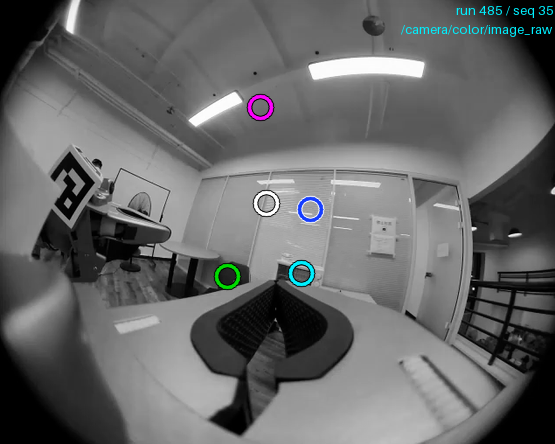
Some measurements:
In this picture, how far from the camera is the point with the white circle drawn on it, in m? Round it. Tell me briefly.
Depth: 2.1 m.

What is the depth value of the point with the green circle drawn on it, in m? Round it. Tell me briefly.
1.4 m.

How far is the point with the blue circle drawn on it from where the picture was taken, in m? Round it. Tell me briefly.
1.8 m.

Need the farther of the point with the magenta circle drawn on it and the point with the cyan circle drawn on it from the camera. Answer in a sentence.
The more distant is the point with the magenta circle drawn on it.

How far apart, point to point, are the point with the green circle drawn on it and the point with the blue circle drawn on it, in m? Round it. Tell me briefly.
About 1.4 m, straight-line.

